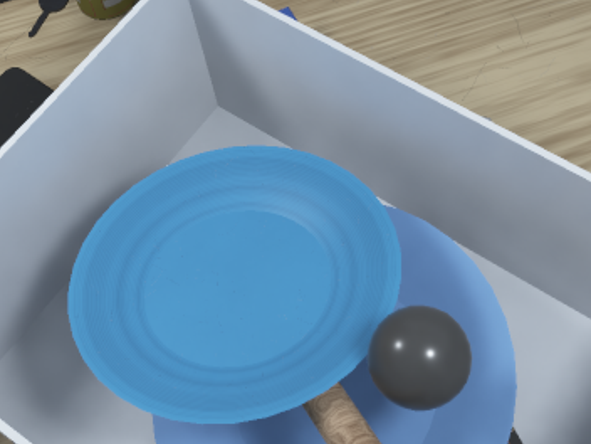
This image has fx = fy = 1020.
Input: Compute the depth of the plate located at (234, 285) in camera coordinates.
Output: 631 millimetres
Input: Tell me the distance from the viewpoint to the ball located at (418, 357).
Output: 533 millimetres
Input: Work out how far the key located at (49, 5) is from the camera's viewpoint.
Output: 883 millimetres
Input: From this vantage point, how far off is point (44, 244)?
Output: 707 millimetres
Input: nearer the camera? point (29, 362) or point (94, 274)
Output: Point (94, 274)
